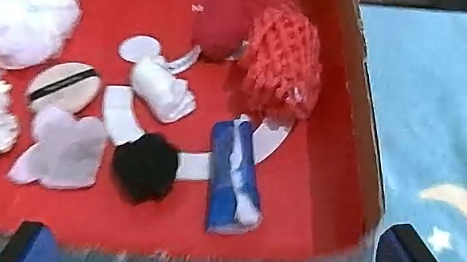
(1) To move the black scrubber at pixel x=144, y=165 farther from the middle of the picture, which way would it have to go, left or right?
Solution: left
(2) Would the black scrubber be right of centre in a horizontally flipped copy of this image?
Solution: yes
